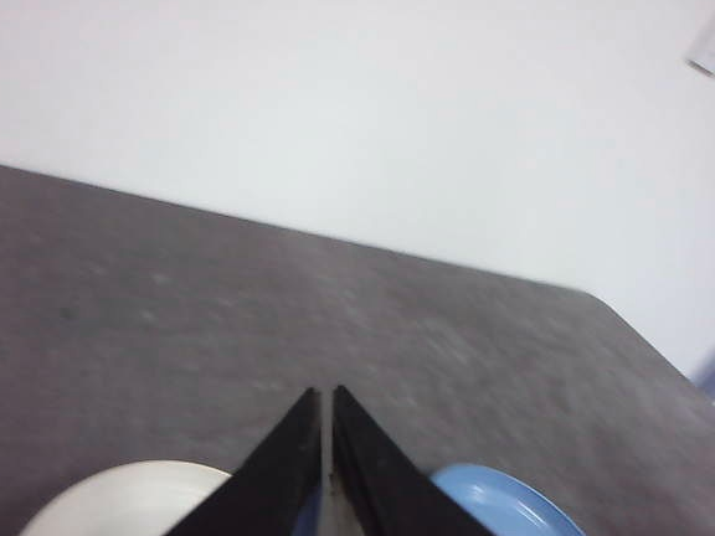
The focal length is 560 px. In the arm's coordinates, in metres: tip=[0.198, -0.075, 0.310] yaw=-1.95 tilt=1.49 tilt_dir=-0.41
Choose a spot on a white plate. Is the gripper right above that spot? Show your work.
White plate: pixel (121, 516)
Spot straight below the gripper: below the picture
Gap right in the picture ≈ -0.046 m
Gap up in the picture ≈ 0.185 m
Picture right, in the arm's axes = (cos(yaw), sin(yaw)) = (cos(-1.95), sin(-1.95)) = (-0.370, -0.929)
Picture up, in the arm's axes = (-sin(yaw), cos(yaw)) = (0.929, -0.370)
Move = gap right × picture right + gap up × picture up = -0.046 × (-0.370, -0.929) + 0.185 × (0.929, -0.370) = (0.189, -0.026) m
New position = tip + move = (0.198, -0.075) + (0.189, -0.026) = (0.387, -0.101) m
Length of the move = √(0.189² + (-0.026)²) = 0.191 m
Lined up (within 0.02 m)? 0.191 ≥ 0.02, so no
